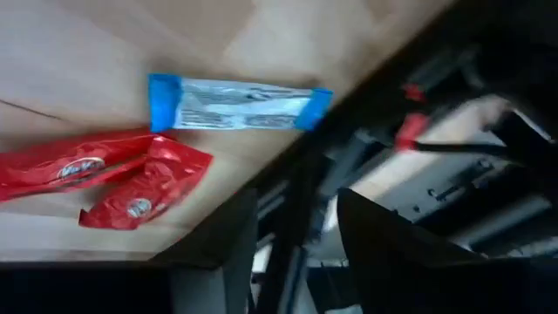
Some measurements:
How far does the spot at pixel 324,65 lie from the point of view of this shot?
The depth of the spot at pixel 324,65 is 15.7 centimetres.
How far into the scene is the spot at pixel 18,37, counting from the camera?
Relative to the camera, the spot at pixel 18,37 sits at a depth of 10.3 centimetres.
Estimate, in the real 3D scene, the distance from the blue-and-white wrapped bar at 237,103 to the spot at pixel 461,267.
A straight line from the blue-and-white wrapped bar at 237,103 to the spot at pixel 461,267 would be 12.4 centimetres long.
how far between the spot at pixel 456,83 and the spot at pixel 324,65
The spot at pixel 456,83 and the spot at pixel 324,65 sit about 8.7 centimetres from each other.
